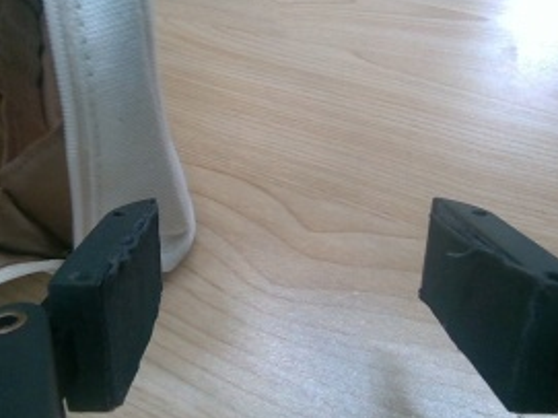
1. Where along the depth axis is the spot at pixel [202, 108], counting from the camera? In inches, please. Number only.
8.3
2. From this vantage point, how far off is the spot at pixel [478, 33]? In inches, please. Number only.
9.1
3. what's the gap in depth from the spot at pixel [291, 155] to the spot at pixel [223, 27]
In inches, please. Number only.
2.6
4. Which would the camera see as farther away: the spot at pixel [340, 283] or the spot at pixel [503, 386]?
spot at pixel [340, 283]
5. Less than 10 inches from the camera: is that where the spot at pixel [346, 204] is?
yes
